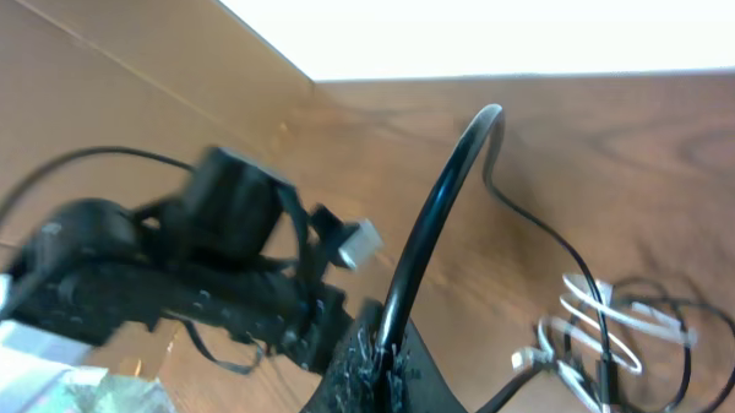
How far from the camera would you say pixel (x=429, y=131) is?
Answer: Estimated at 68.6 cm.
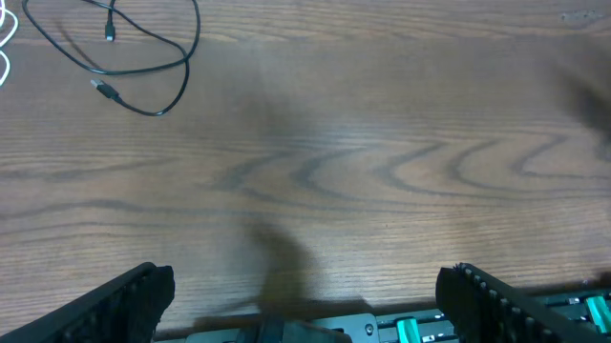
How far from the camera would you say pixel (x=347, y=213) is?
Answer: Estimated at 39.3 cm.
